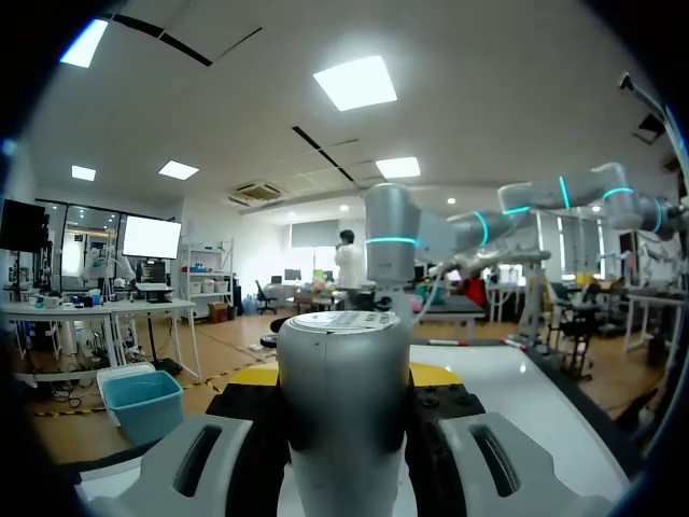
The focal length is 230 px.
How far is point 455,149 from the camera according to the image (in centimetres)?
251.4

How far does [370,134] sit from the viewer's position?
7.829ft

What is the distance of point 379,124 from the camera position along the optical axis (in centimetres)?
218.0

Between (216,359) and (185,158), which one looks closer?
(216,359)

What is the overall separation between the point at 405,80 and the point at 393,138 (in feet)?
3.31

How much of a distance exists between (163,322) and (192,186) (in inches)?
104.28

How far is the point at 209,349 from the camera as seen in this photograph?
2381mm

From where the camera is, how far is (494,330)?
10.446ft

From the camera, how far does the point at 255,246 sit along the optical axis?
5.33m

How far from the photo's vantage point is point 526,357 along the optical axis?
483mm

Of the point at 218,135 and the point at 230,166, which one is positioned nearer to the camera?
the point at 218,135

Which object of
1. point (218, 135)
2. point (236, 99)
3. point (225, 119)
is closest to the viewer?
point (236, 99)

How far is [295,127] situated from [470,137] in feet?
6.89

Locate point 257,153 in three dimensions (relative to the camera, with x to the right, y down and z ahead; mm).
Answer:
(-1264, -1551, 2669)

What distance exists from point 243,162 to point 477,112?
310.7cm

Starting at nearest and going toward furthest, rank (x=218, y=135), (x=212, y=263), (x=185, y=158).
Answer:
(x=218, y=135)
(x=185, y=158)
(x=212, y=263)

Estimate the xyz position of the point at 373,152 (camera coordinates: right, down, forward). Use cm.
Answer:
(31.2, -155.7, 282.5)

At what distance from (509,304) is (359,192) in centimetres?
383.2

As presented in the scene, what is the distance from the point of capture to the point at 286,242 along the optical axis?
230.46 inches

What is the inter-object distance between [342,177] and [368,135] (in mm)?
1285

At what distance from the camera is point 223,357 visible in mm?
2241

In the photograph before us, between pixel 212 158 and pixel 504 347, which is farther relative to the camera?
pixel 212 158

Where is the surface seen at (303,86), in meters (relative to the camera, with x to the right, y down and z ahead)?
(-0.424, -1.621, 1.550)
